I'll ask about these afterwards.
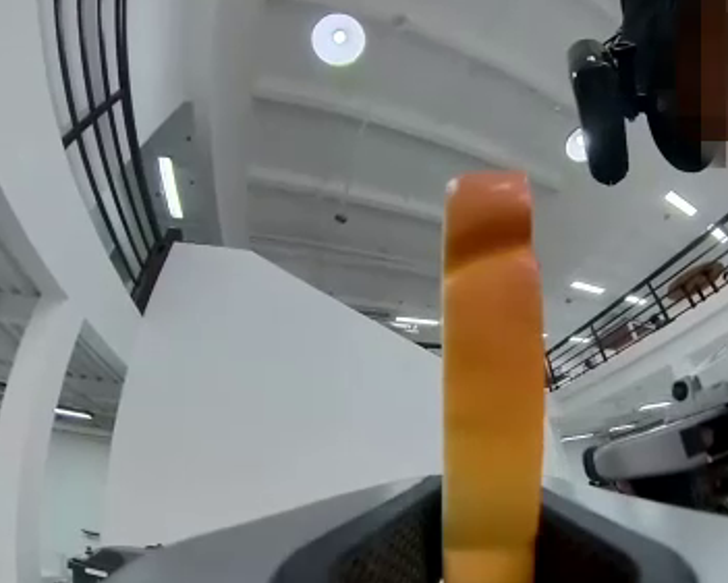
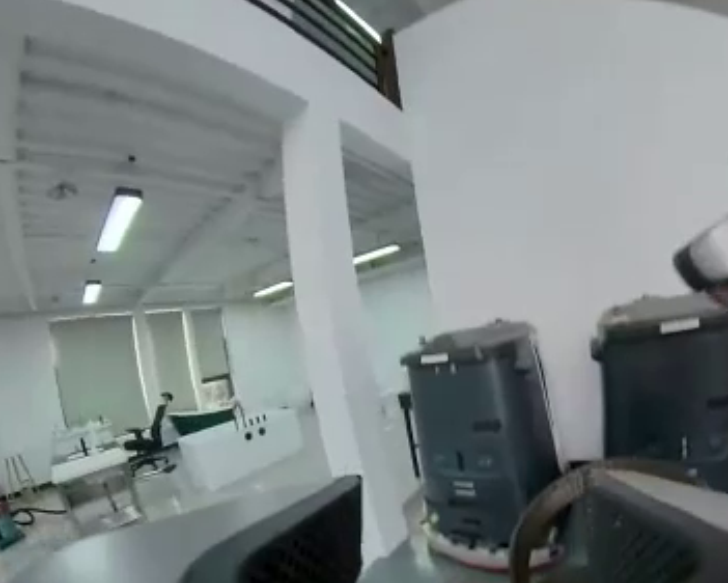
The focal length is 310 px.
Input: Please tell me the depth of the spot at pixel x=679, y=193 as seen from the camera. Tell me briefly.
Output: 112 cm, roughly.
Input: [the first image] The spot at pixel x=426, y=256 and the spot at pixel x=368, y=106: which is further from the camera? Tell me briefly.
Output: The more distant is the spot at pixel x=426, y=256.
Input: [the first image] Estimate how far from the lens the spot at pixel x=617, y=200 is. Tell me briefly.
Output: Looks like 458 cm.
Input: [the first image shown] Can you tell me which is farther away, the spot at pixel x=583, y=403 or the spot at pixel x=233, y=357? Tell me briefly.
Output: The spot at pixel x=583, y=403.
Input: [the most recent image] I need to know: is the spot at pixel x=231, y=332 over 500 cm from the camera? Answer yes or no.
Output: yes
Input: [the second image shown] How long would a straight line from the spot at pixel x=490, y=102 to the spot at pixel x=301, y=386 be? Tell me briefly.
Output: They're about 672 cm apart.
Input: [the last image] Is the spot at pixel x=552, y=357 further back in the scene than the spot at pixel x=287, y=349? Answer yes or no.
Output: no
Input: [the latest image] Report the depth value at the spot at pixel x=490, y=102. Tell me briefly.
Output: The camera is 188 cm from the spot at pixel x=490, y=102.
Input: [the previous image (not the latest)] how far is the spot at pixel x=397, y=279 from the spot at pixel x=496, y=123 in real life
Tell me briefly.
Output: That's roughly 397 cm.
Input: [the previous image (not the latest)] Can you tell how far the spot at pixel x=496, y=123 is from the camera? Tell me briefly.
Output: I'd say 443 cm.
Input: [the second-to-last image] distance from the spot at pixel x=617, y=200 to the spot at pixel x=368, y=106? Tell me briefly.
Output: Somewhere around 478 cm.
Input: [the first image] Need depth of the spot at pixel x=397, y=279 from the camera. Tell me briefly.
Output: 729 cm from the camera.
